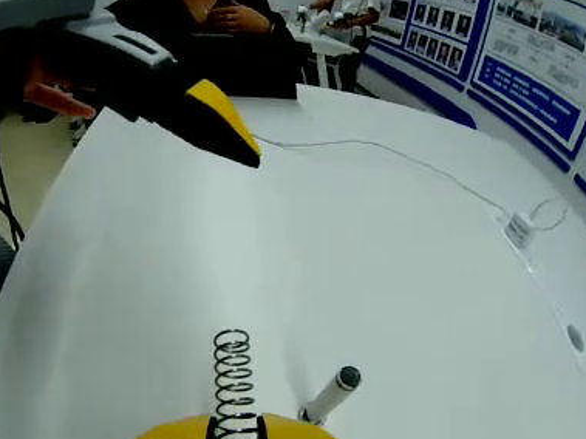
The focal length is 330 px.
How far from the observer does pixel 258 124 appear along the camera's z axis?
1.555ft

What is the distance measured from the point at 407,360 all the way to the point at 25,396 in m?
0.26

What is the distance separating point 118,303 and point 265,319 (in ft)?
0.33

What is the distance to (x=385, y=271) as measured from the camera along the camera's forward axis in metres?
0.28

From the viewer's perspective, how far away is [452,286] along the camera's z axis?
11.27 inches

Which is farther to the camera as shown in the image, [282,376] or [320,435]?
[282,376]

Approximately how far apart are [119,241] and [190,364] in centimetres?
12.2

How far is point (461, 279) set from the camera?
29.9 cm

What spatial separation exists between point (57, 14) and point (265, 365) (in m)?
0.23

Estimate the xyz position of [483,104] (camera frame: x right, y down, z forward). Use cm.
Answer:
(162.3, -100.4, 228.7)

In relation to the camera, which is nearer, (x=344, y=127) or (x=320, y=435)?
(x=320, y=435)

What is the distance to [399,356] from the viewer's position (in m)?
0.21

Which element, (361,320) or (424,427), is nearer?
(424,427)

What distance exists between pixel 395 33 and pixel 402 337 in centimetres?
410.7

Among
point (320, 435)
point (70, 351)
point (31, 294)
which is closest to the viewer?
point (320, 435)

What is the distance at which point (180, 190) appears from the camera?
303 mm

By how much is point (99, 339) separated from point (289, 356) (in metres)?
0.12

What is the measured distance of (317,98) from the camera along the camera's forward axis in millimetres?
659

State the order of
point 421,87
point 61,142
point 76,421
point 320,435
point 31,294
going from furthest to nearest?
point 421,87 > point 61,142 > point 31,294 > point 76,421 > point 320,435

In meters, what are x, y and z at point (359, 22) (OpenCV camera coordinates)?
(0.545, -1.468, 2.072)

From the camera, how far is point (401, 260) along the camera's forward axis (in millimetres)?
296

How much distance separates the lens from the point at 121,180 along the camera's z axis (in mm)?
299

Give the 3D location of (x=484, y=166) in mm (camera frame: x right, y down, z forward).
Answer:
(427, -129, 627)
